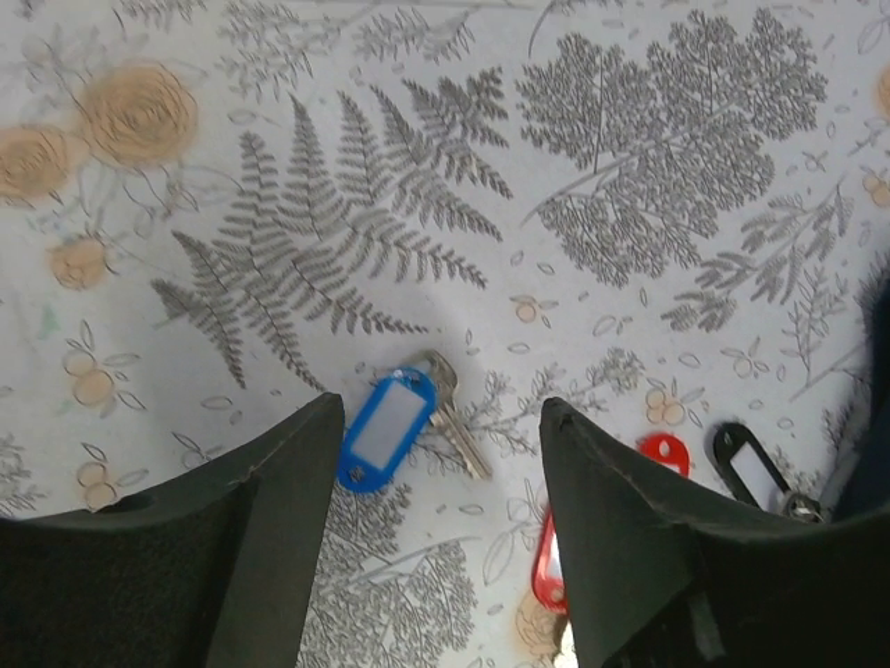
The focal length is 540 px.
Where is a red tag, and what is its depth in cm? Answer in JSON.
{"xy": [665, 448], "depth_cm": 21.1}
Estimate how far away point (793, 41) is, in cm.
24.0
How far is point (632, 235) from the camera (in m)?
0.219
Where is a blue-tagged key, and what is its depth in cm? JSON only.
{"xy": [399, 407], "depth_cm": 19.5}
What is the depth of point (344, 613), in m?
0.189
